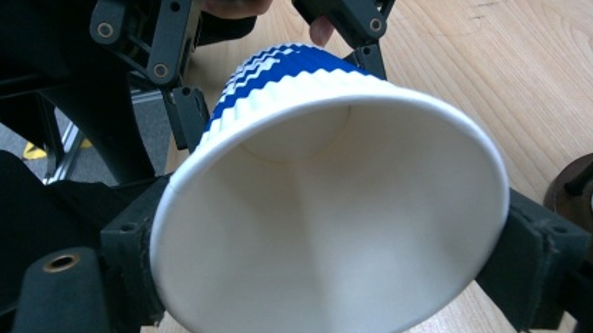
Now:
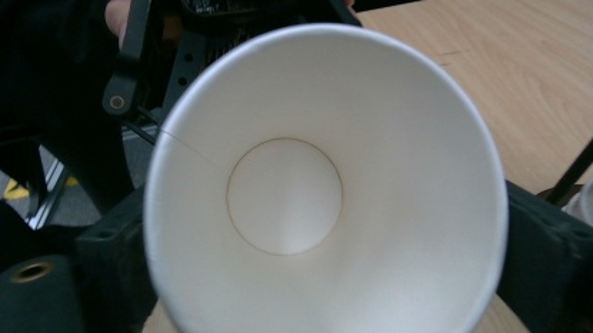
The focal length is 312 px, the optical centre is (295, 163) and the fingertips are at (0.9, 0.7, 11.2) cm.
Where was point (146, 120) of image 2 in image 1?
[141, 53]
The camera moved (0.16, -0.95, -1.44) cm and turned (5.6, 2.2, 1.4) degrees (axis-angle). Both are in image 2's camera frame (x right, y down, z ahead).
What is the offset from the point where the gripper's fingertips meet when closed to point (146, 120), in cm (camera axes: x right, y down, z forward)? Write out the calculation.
In image 1: (141, 53)
Lens distortion: small
With the camera's turn undone = (141, 53) rotated by (-5.6, -2.2, -1.4) degrees = (128, 88)
Disparity in y = 88 − 120 = -32 px
Pixels from centre = 88 − 163 = -75 px
Depth = (focal length × move down − pixels from centre × move ahead) / disparity = (312 × (-0.95) − (-75) × (-1.44)) / (-32) = (-296.4 − 108) / (-32) = -404.4 / (-32) = 12.6 cm
Right of the camera = (x − centre x) × depth / focal length = (146 − 295) × 12.6 / 312 = -6.0 cm
Down from the camera = (y − centre y) × depth / focal length = (120 − 163) × 12.6 / 312 = -1.7 cm
Offset = (right, down, depth) − fingertips = (-6.0, -1.7, 12.6) − (0.9, 0.7, 11.2) = (-6.9, -2.4, 1.4) cm
Would closing now pinch that exact spot? no
